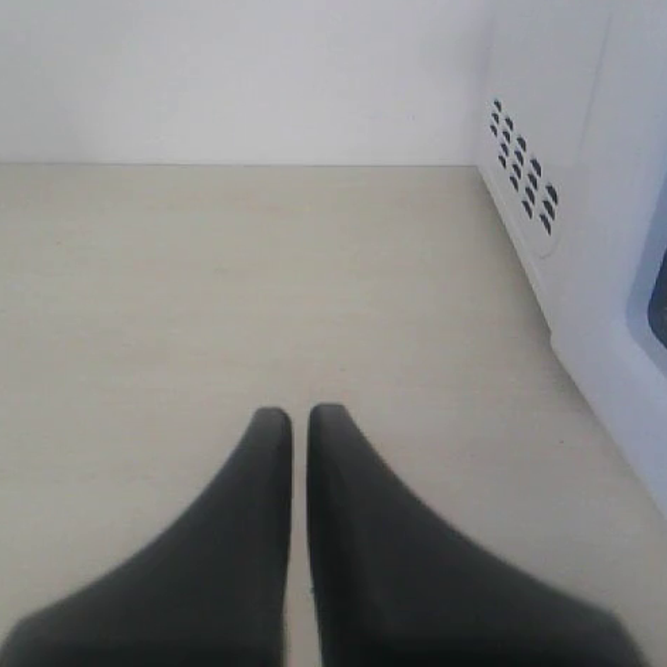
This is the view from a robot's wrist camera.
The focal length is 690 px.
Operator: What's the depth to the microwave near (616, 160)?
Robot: 13.6 in
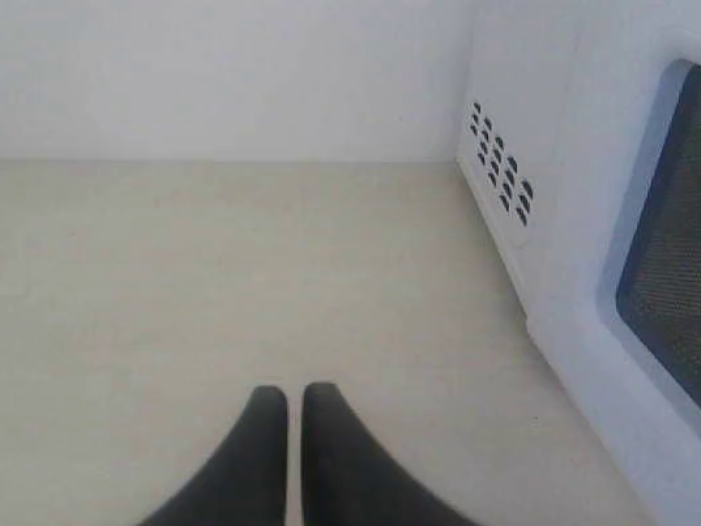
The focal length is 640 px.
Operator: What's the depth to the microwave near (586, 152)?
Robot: 13.7 in
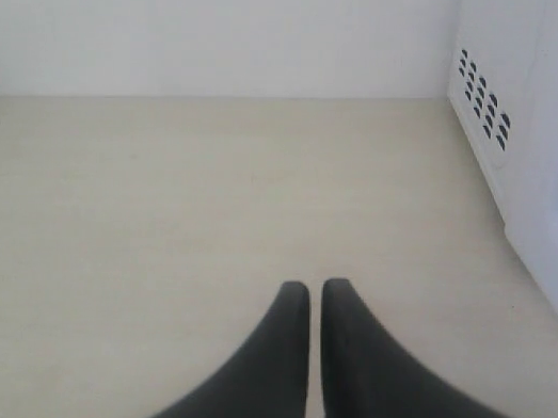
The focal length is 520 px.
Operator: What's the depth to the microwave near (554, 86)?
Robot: 13.7 in
